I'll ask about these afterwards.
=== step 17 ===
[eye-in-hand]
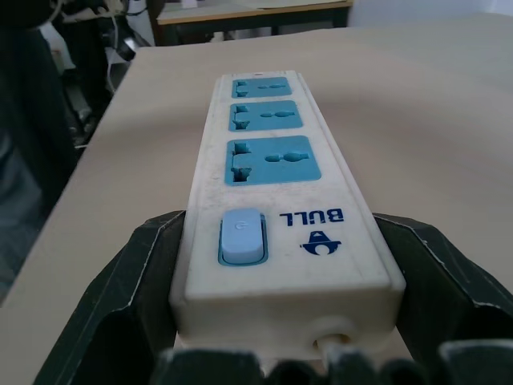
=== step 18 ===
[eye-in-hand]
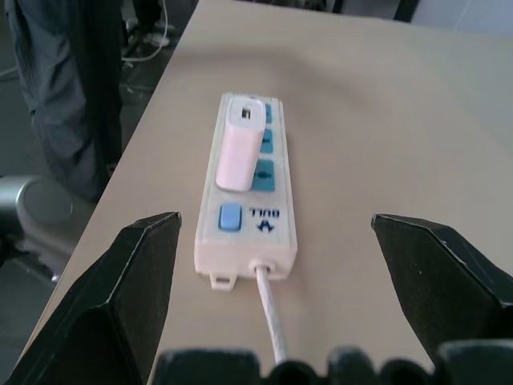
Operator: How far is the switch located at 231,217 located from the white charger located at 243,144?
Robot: approx. 1.7 inches
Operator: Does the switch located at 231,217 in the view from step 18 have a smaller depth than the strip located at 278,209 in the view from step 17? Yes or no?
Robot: no
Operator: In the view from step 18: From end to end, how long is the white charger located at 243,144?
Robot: approx. 2.3 inches
